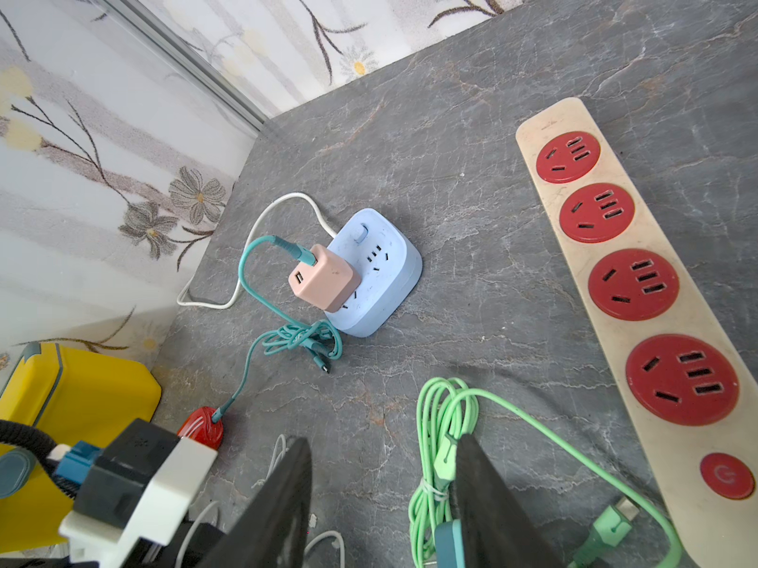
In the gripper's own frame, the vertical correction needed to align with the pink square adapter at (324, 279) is 0.029 m down.
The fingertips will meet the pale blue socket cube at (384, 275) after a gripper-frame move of 0.005 m to the right, 0.032 m down and 0.179 m forward.
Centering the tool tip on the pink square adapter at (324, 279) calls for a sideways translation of 0.044 m to the left.
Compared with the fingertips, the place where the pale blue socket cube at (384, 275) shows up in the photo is higher.
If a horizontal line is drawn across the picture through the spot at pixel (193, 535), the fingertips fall above it.
